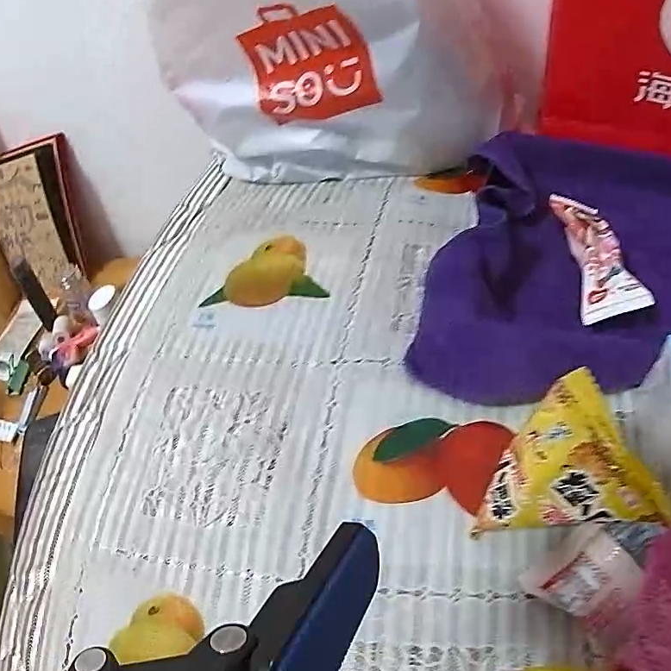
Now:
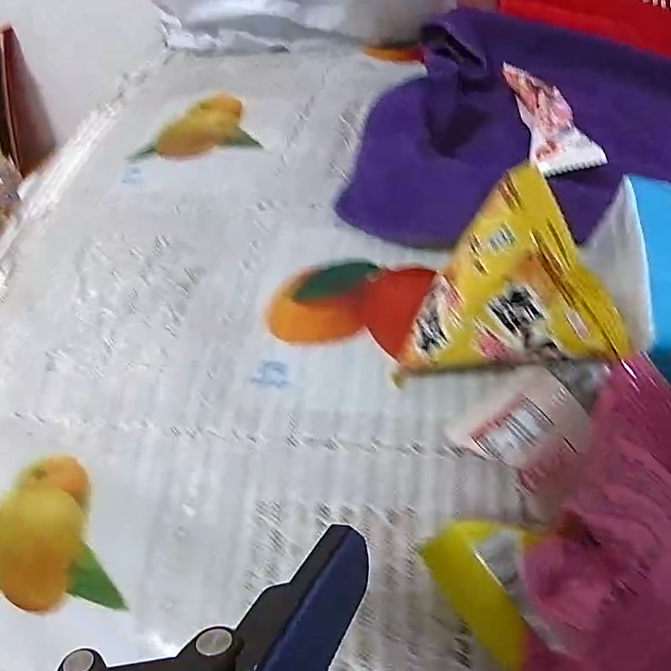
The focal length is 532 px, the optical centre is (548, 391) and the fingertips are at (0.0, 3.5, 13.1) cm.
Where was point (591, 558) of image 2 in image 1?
out of view
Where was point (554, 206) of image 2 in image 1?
[604, 406]
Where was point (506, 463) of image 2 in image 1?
[570, 611]
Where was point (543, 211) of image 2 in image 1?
[594, 407]
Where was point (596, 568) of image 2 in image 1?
out of view
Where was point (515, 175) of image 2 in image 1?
[568, 378]
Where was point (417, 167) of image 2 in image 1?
[477, 328]
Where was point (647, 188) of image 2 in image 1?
out of view
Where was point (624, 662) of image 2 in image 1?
out of view
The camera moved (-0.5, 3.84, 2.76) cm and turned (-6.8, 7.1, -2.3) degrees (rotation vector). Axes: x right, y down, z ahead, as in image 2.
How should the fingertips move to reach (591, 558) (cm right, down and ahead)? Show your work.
In image 1: out of view, so can't triangulate
Depth by eye ~ 13.0 cm
Right of the camera = (x - centre x) * depth / focal length = (591 - 548) * 13.0 / 532 = 1.1 cm
Down from the camera = (y - centre y) * depth / focal length = (558 - 391) * 13.0 / 532 = 4.1 cm
Offset = (right, down, depth) - fingertips = (1.1, 4.1, 13.0) - (0.0, 3.5, 13.1) = (1.1, 0.6, -0.1) cm
Would the fingertips close on that exact spot? yes
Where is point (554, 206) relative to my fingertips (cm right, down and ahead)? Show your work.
In image 1: (604, 406)
Lens distortion: small
Corrected for the turn = (604, 406) rotated by (6.8, -7.1, 2.3) degrees = (539, 344)
Shift in y = 344 - 206 = 138 px
Pixels from centre = 344 - 391 = -47 px
Depth = (focal length * move down - pixels from centre * move ahead) / shift = (532 * 3.84 - (-47) * 2.76) / 138 = (2042.88 - (-129.72)) / 138 = 2172.6 / 138 = 15.7 cm
Right of the camera ~ 0.2 cm
Down from the camera ~ -5.7 cm
Offset = (right, down, depth) - fingertips = (0.2, -5.7, 15.7) - (0.0, 3.5, 13.1) = (0.2, -9.2, 2.6) cm
Would the fingertips close on that exact spot? no
